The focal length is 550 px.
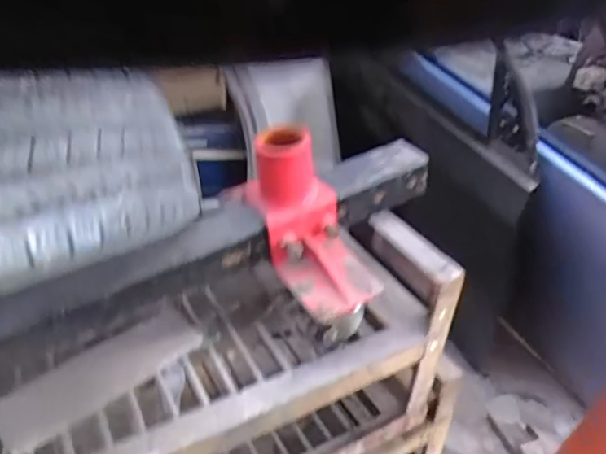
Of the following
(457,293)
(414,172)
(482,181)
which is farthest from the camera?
(482,181)

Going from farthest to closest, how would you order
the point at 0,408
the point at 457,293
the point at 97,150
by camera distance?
the point at 457,293 > the point at 0,408 > the point at 97,150

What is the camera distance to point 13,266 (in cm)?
53.8

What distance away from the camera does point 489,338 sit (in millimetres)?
1417

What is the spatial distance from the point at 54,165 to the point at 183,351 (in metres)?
0.398

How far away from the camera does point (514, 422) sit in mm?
1372

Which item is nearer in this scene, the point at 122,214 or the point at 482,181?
the point at 122,214

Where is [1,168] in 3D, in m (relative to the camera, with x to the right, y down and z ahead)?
(-0.287, -0.055, 0.524)

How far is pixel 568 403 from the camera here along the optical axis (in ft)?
4.487

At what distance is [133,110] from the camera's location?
0.661 metres

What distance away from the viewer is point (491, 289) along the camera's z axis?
1.363 metres

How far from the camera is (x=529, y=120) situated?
3.670ft

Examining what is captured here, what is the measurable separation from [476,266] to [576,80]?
83.5 centimetres

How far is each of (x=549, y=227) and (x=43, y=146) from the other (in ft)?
3.689

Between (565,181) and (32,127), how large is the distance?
110.1cm

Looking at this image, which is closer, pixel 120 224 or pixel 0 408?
pixel 120 224

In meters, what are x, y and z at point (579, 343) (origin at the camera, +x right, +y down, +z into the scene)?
(0.699, 0.296, 1.391)

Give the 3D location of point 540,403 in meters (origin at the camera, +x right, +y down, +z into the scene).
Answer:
(0.594, 0.443, 1.377)

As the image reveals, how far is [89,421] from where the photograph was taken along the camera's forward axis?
0.757 m

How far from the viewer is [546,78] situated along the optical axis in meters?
1.738

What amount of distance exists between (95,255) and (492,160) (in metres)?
0.837

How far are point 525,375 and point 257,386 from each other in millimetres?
888
